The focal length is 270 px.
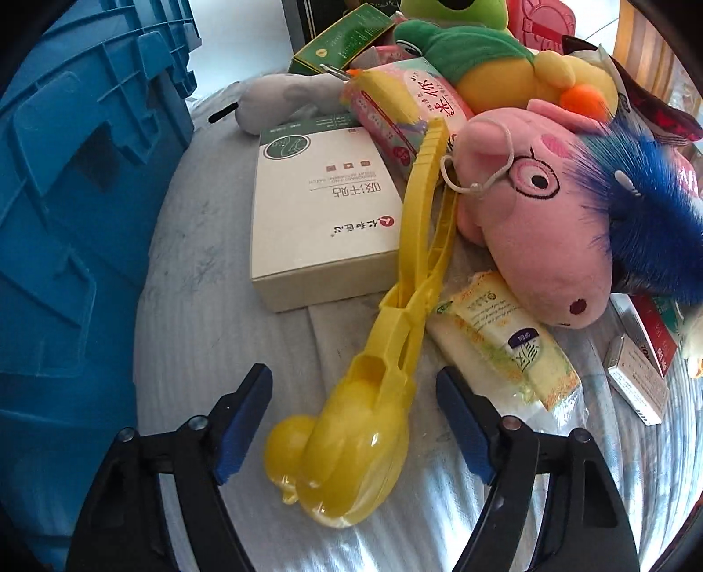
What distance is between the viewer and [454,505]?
88 mm

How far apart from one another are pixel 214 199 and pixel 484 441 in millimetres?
235

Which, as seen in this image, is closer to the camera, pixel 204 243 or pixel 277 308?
pixel 277 308

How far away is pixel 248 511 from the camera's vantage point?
0.097m

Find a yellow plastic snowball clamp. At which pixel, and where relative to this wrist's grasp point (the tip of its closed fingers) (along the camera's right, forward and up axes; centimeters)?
(351, 445), offset (0.1, -5.9, -0.8)

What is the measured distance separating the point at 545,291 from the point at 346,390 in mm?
84

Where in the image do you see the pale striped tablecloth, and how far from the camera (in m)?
[206, 334], 0.142 m

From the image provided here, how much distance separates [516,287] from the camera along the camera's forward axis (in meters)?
0.098

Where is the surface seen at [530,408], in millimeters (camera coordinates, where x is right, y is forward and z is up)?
(73, 85, -45)

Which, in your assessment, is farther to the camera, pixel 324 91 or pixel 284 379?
pixel 324 91

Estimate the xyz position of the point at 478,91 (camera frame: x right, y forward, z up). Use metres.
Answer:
(0.090, 0.131, 0.145)

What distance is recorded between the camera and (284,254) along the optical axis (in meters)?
0.115

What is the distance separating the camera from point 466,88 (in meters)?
0.135

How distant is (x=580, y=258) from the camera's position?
0.077 meters

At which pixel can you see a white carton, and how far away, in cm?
(323,211), 12.4 cm

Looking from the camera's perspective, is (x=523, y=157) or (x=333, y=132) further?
(x=333, y=132)

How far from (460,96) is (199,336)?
0.783ft

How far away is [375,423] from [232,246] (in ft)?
0.478

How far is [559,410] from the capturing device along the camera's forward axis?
0.311ft

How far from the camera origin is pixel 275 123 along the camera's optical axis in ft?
0.711

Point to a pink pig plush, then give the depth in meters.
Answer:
[533, 224], 0.086 meters

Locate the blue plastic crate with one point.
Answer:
(74, 211)

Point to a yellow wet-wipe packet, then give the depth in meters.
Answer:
[505,341], 0.095 meters
